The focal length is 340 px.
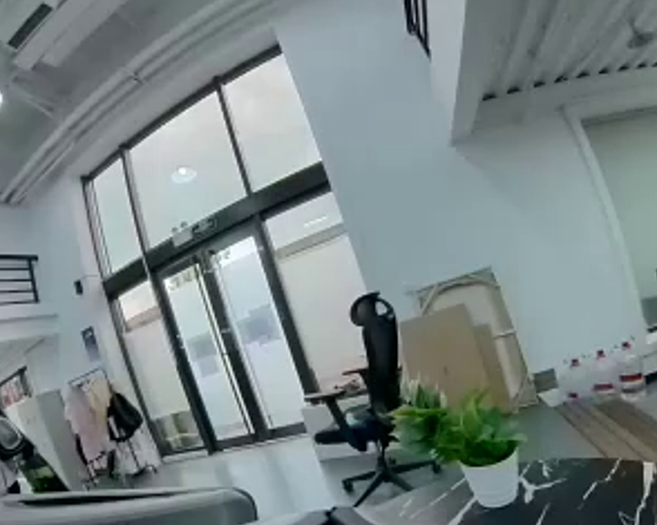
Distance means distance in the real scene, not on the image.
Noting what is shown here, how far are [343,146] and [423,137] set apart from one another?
0.753m

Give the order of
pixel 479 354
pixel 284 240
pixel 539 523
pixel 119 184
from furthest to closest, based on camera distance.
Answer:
pixel 119 184 → pixel 284 240 → pixel 479 354 → pixel 539 523

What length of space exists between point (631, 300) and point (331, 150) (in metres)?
3.104

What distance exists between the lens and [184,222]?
4.017 m

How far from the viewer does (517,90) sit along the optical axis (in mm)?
2836

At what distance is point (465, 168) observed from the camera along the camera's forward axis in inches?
116.56

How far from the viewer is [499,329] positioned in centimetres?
261.7

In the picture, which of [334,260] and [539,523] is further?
[334,260]

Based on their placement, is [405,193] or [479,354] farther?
[405,193]

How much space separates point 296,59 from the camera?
11.652 ft

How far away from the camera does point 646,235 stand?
8.190ft

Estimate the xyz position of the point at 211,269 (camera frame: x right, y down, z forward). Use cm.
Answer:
(-138.3, 4.8, 393.3)

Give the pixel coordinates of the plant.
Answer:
(472, 436)

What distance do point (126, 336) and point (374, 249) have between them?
3523mm

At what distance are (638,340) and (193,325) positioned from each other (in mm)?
4713

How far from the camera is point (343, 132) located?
3.317 metres

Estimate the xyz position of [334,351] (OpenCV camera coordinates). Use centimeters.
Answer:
(5.5, 91.2, 338.4)

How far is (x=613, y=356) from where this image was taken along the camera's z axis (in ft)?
7.558
